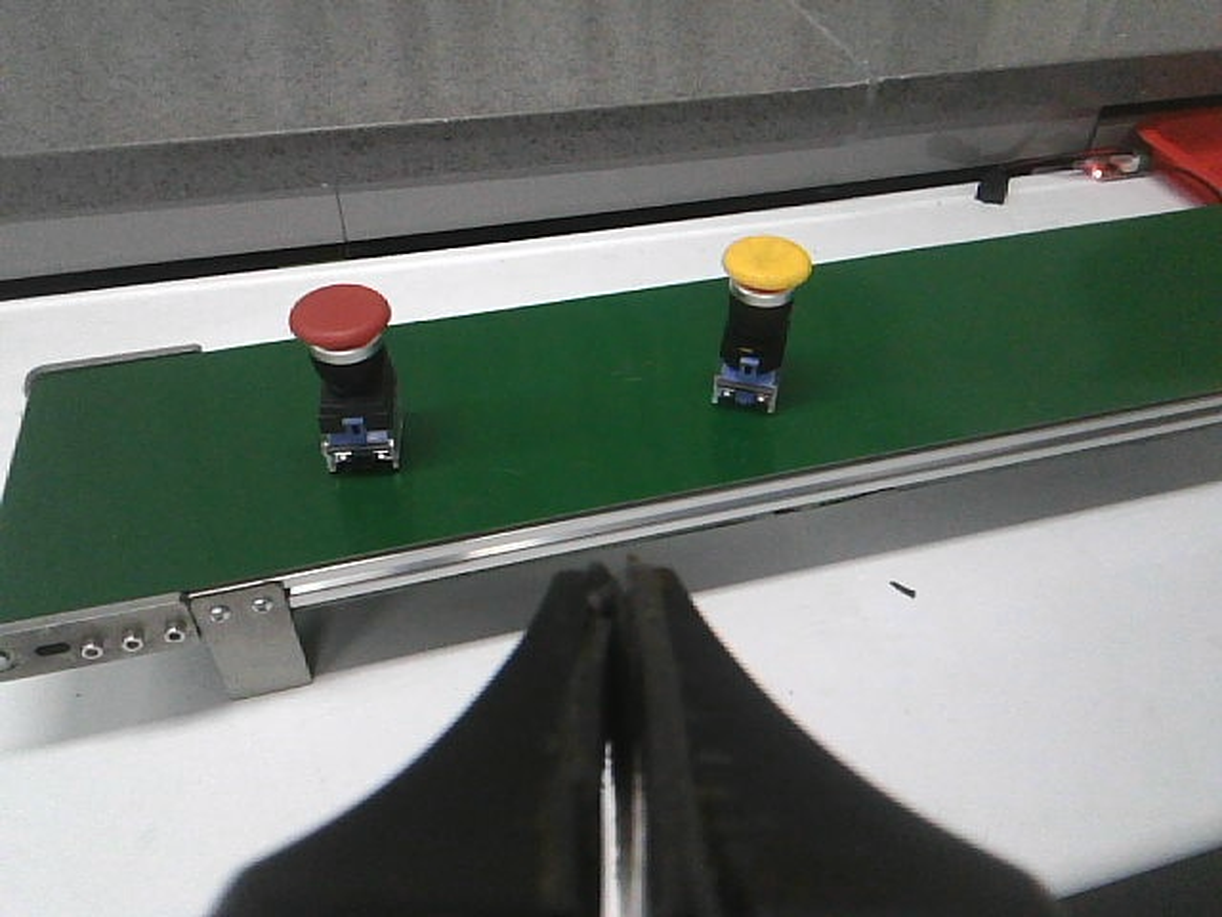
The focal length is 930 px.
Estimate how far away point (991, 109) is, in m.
0.692
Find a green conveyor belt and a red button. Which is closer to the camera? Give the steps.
Green conveyor belt: pixel (167, 476), depth ≈ 39.6 cm
Red button: pixel (340, 316), depth ≈ 35.9 cm
Depths: 35.9 < 39.6
Answer: red button
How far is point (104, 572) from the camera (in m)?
0.358
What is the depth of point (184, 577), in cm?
35.6
